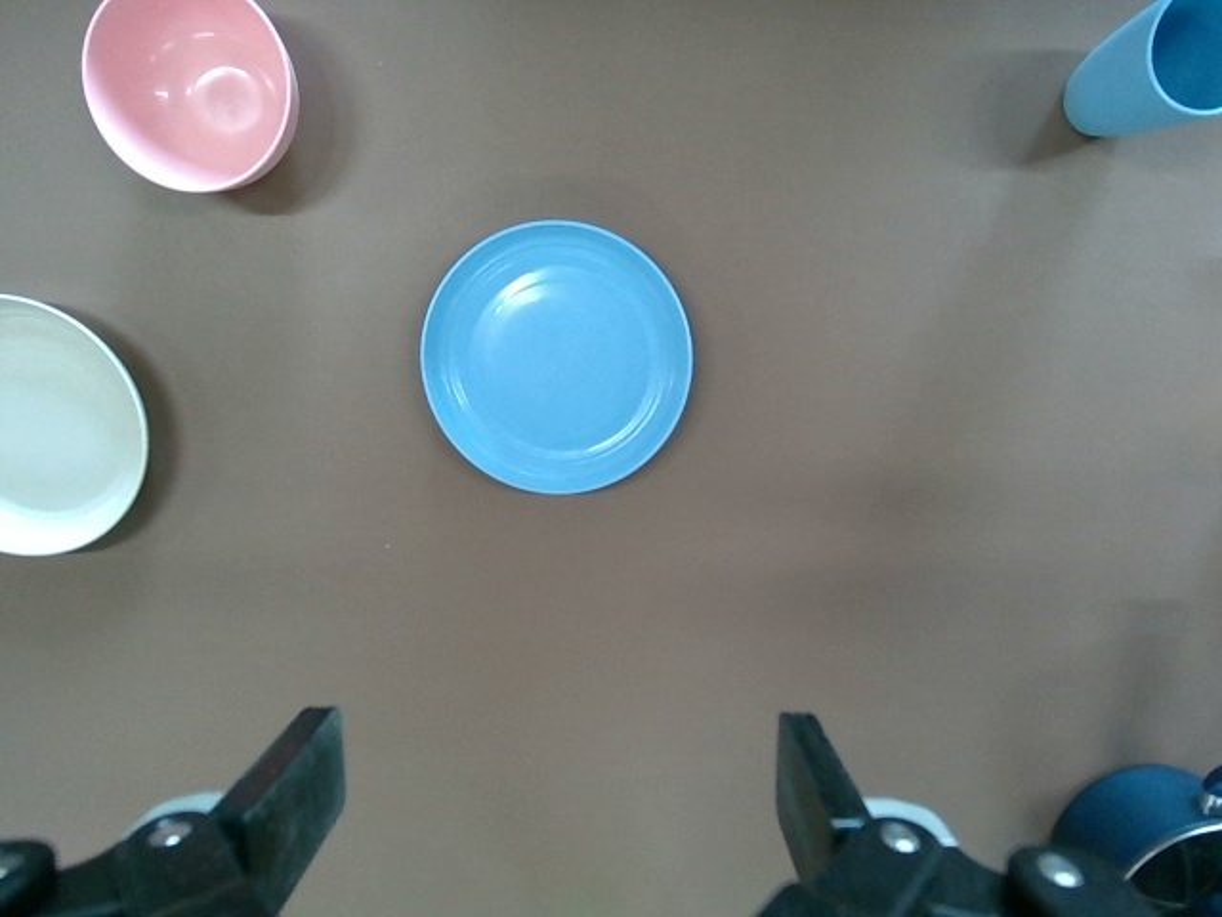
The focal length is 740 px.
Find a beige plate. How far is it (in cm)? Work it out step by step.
Position in the image: (60, 423)
Opposite edges: (74, 318), (74, 551)
Size in pixels = 551 − 318 = 233 px
Real size ≈ 17.9 cm
Distance = focal length × real size ÷ size in pixels = 740 × 17.9 ÷ 233 = 56.8 cm
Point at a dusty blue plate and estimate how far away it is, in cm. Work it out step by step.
Position in the image: (558, 358)
Opposite edges: (421, 357), (694, 357)
Size in pixels = 694 − 421 = 273 px
Real size ≈ 20.1 cm
Distance = focal length × real size ÷ size in pixels = 740 × 20.1 ÷ 273 = 54.5 cm
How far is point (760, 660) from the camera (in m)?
0.610
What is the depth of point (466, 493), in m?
0.584
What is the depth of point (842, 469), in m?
0.579
